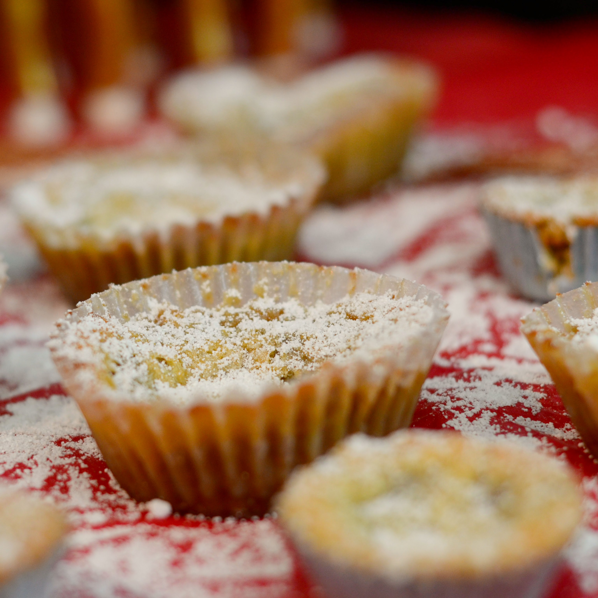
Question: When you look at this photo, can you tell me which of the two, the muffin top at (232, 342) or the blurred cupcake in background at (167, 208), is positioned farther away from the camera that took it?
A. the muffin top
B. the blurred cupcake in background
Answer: B

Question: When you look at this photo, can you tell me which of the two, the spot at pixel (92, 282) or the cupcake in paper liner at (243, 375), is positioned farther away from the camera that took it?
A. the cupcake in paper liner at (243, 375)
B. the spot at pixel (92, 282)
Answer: B

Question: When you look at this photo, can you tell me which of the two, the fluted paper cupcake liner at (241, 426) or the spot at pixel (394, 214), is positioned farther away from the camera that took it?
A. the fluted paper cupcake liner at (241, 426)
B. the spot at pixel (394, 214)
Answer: B

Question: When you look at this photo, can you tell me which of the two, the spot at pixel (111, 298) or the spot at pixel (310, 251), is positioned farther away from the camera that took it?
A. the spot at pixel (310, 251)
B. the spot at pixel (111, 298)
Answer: A

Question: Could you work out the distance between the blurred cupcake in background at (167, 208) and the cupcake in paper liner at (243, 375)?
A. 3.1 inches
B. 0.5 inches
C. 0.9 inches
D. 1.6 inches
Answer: A

